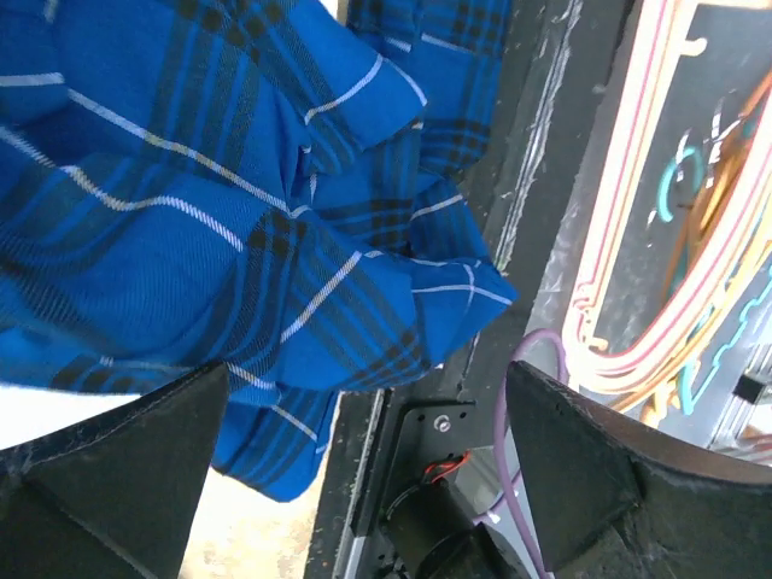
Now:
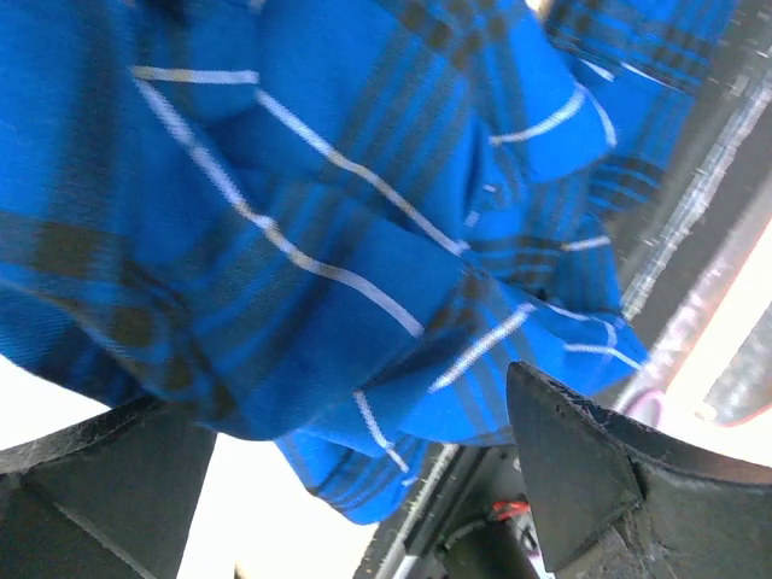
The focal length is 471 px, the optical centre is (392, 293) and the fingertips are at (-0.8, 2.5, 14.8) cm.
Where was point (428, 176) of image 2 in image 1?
[237, 142]
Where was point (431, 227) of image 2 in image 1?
[252, 187]
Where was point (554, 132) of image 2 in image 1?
[359, 96]
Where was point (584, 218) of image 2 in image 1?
[424, 176]
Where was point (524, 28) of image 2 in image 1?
[302, 10]
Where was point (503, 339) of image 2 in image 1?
[344, 279]
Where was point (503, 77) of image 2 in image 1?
[295, 53]
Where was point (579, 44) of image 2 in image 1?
[377, 24]
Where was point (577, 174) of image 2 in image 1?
[405, 136]
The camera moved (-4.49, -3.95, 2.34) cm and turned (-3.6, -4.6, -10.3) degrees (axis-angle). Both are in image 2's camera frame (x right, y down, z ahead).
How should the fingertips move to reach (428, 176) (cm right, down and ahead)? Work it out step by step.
In image 1: (237, 142)
Lens distortion: small
With the camera's turn undone = (237, 142) rotated by (3.6, 4.6, 10.3) degrees = (306, 90)
Parallax in x = 306 - 428 = -122 px
Pixels from centre = 306 - 392 = -86 px
Depth = (focal length * move right - pixels from centre * move ahead) / parallax = (471 * (-4.49) - (-86) * 2.34) / (-122) = (-2114.79 - (-201.24)) / (-122) = -1913.55 / (-122) = 15.7 cm
Right of the camera = (x - centre x) * depth / focal length = (428 - 392) * 15.7 / 471 = 1.2 cm
Down from the camera = (y - centre y) * depth / focal length = (176 - 293) * 15.7 / 471 = -3.9 cm
From the fingertips = (right, down, depth) - fingertips = (1.2, -3.9, 15.7) - (-0.8, 2.5, 14.8) = (2.0, -6.4, 0.9) cm
Between the fingers? no
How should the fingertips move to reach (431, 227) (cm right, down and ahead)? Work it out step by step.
In image 1: (252, 187)
Lens distortion: small
With the camera's turn undone = (252, 187) rotated by (3.6, 4.6, 10.3) degrees = (314, 138)
Parallax in x = 314 - 431 = -117 px
Pixels from centre = 314 - 392 = -78 px
Depth = (focal length * move right - pixels from centre * move ahead) / parallax = (471 * (-4.49) - (-78) * 2.34) / (-117) = (-2114.79 - (-182.52)) / (-117) = -1932.27 / (-117) = 16.5 cm
Right of the camera = (x - centre x) * depth / focal length = (431 - 392) * 16.5 / 471 = 1.4 cm
Down from the camera = (y - centre y) * depth / focal length = (227 - 293) * 16.5 / 471 = -2.3 cm
From the fingertips = (right, down, depth) - fingertips = (1.4, -2.3, 16.5) - (-0.8, 2.5, 14.8) = (2.2, -4.8, 1.7) cm
Between the fingers? no
